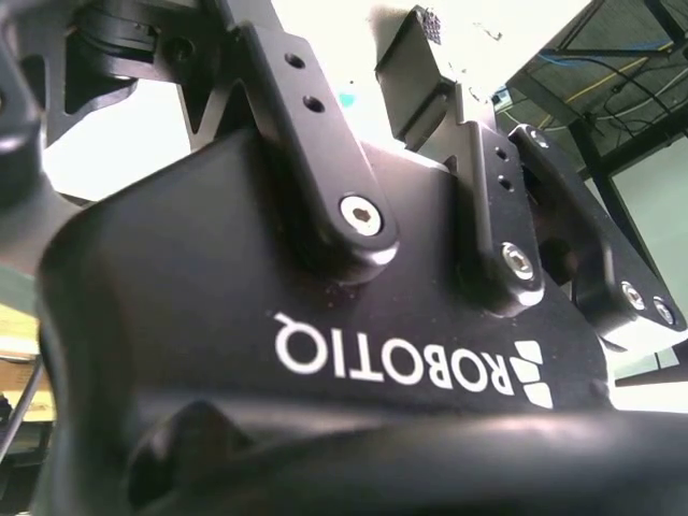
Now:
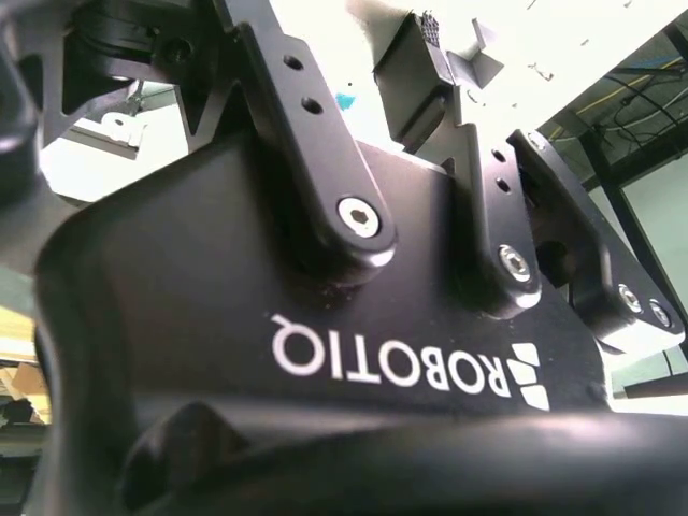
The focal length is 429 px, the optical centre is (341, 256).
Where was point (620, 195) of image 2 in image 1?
[610, 184]
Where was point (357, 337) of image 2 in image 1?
moved
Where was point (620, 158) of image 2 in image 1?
[612, 148]
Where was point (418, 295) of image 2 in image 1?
moved
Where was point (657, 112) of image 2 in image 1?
[649, 100]
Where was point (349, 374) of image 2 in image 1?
moved
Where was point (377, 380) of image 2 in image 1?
moved
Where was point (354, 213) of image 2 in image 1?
moved
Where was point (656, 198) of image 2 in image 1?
[647, 188]
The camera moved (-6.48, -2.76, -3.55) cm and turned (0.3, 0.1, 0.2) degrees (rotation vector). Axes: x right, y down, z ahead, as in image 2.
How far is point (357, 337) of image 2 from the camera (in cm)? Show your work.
Match in image 1: it moved, so can't triangulate
Depth ≈ 7.2 cm
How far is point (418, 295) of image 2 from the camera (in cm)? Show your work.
Match in image 1: it moved, so can't triangulate
Depth ≈ 8.4 cm
